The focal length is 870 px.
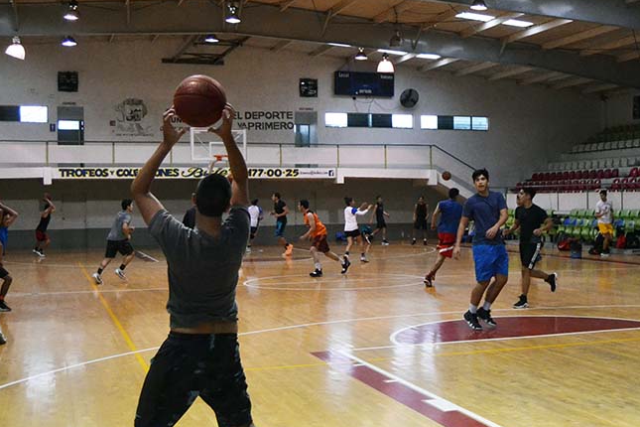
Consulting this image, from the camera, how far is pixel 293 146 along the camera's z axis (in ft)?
101

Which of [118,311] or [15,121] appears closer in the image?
[118,311]

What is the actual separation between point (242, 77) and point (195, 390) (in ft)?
92.9

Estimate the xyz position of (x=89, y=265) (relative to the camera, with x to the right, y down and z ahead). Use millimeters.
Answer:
(-5662, 1304, 22518)

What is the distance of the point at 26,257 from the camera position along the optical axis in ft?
86.7

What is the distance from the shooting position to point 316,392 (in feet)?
23.4

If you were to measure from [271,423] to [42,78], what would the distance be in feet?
86.0

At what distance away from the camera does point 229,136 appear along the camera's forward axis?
4008 millimetres

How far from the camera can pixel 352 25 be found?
2656 cm

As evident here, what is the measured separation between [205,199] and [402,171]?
2734 cm

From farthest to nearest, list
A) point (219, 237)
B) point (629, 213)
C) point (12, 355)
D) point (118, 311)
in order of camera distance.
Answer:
1. point (629, 213)
2. point (118, 311)
3. point (12, 355)
4. point (219, 237)

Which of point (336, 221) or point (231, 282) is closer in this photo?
point (231, 282)

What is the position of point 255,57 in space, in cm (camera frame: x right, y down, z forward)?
(-227, -561, 3194)

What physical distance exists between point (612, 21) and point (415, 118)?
43.3ft

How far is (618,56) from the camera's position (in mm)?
28418

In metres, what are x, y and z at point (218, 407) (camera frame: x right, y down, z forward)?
(-0.47, 0.91, 4.15)

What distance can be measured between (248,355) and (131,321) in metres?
3.30

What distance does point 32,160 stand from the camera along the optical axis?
1118 inches

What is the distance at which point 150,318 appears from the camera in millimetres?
12006

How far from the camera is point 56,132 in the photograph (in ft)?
99.5

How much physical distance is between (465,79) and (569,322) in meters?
24.6

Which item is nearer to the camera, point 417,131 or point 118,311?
point 118,311

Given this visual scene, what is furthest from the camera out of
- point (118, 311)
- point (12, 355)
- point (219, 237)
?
point (118, 311)
